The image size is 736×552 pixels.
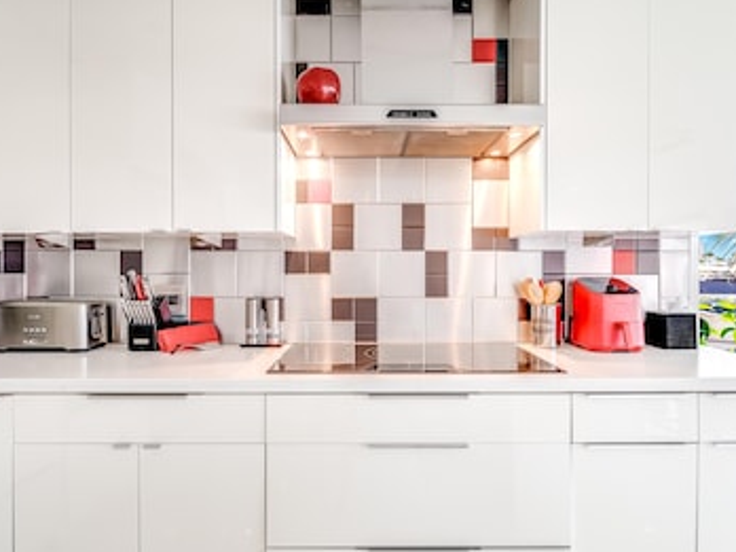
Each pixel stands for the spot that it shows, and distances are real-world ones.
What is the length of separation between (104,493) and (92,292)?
0.99 meters

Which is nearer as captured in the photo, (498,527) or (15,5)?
(498,527)

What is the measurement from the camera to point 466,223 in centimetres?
257

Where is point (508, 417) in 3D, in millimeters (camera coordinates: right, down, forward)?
(402, 404, 1807)

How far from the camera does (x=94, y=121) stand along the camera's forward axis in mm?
2141

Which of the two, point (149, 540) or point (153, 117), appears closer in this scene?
point (149, 540)

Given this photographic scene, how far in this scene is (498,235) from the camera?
257cm

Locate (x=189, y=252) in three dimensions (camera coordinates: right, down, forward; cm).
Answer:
(-72, -9, 254)

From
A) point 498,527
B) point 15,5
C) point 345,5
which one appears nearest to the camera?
point 498,527

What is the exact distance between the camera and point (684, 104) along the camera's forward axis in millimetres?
2145

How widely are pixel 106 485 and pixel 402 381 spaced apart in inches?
35.1

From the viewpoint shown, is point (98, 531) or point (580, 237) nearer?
point (98, 531)

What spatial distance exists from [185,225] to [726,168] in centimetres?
187

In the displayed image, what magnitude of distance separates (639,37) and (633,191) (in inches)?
20.6

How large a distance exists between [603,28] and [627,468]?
4.68 ft

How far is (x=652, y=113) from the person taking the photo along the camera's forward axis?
2.14 m

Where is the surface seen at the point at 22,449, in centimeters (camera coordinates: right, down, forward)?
(-98, 49, 181)

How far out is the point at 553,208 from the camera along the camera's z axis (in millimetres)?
2150

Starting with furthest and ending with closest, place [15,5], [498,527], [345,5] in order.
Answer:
[345,5] > [15,5] > [498,527]

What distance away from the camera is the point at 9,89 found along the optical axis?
2141mm

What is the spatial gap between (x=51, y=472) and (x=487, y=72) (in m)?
2.09

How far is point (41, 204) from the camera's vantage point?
7.09ft

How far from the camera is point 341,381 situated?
1.80 m
